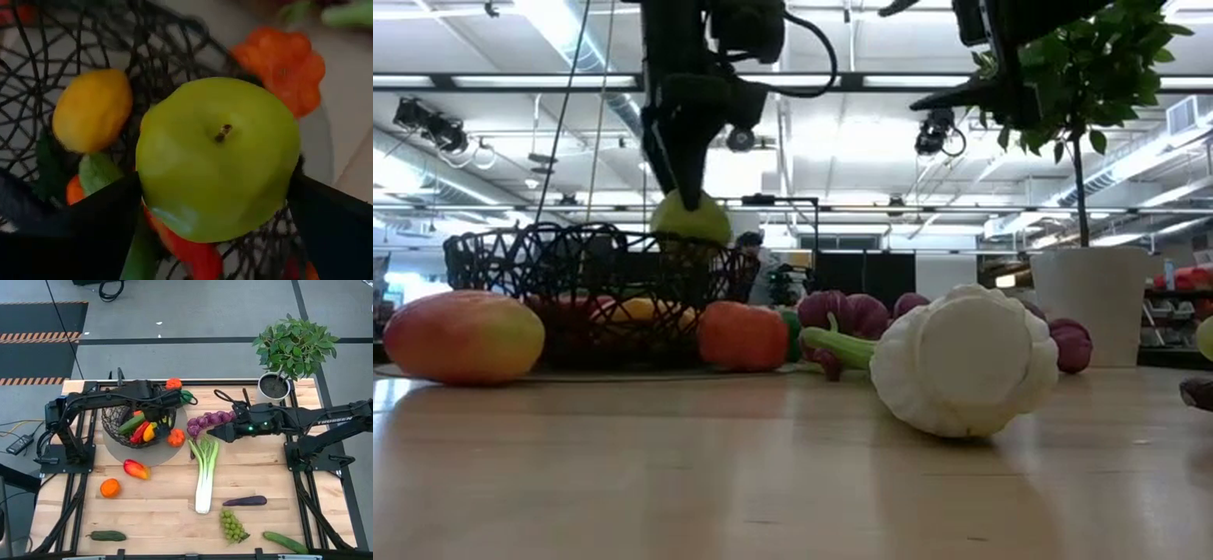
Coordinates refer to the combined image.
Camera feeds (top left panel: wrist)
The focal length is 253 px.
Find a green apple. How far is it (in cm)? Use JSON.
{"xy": [217, 156], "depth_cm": 8.9}
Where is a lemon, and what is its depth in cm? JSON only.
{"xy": [91, 110], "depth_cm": 20.0}
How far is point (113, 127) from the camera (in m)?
0.210
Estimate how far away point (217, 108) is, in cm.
10.0
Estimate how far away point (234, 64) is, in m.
0.193
